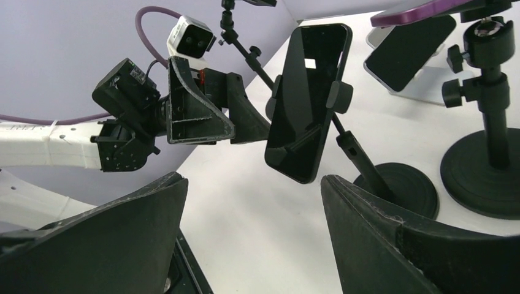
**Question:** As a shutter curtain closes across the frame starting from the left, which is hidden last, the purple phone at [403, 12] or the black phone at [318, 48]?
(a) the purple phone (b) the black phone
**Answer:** a

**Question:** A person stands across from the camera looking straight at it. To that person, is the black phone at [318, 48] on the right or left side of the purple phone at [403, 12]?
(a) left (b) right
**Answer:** b

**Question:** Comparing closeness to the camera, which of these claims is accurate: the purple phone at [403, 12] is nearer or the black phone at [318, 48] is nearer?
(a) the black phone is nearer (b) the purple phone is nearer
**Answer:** b

